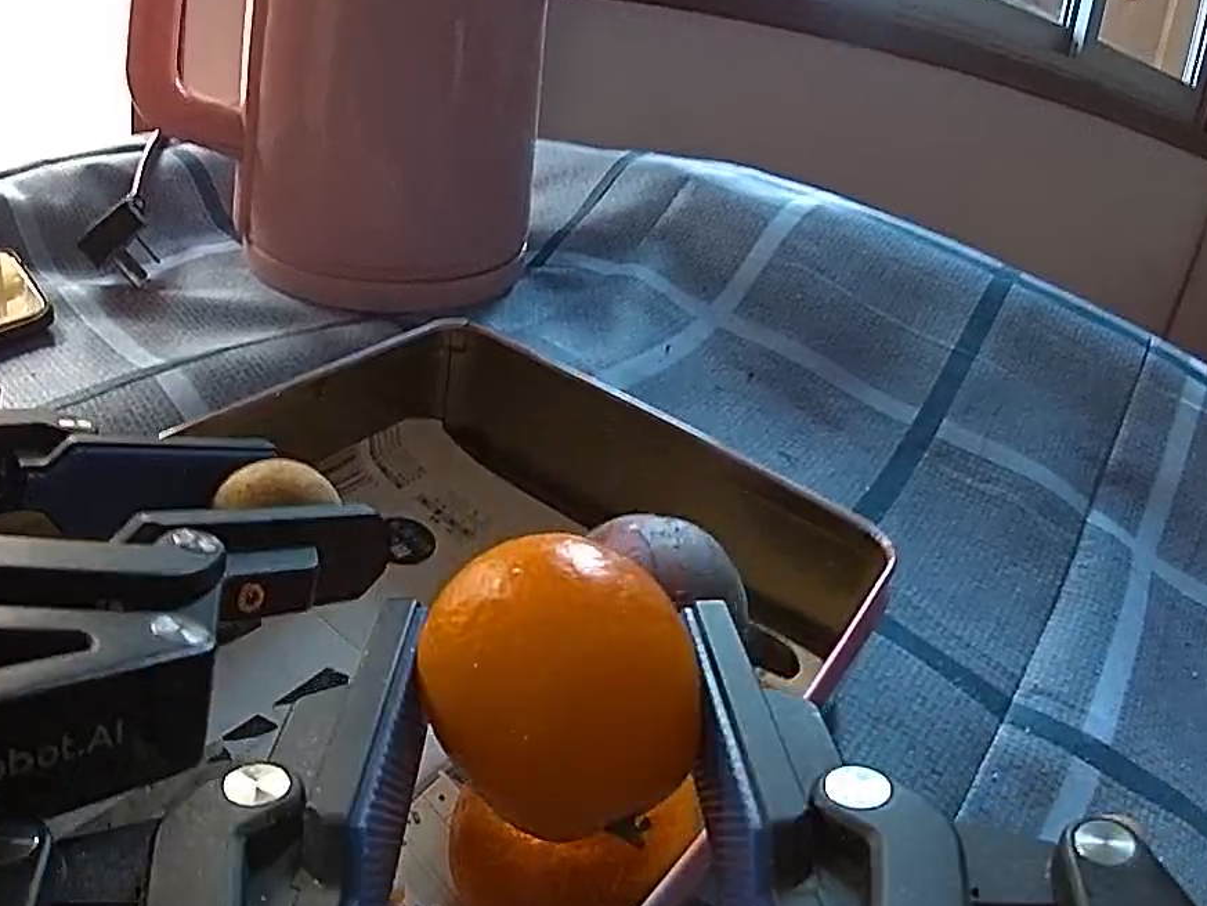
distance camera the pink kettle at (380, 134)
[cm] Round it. About 33 centimetres.
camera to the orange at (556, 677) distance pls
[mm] About 94 millimetres.
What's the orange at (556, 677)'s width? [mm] About 33 millimetres.
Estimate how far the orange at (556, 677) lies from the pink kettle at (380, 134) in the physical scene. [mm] About 286 millimetres.
